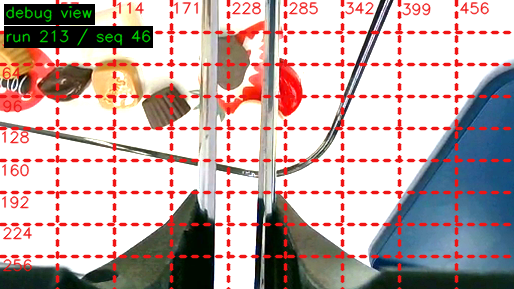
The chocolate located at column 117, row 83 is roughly 2.6 cm across.
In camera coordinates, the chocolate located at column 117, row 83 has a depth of 21.9 cm.
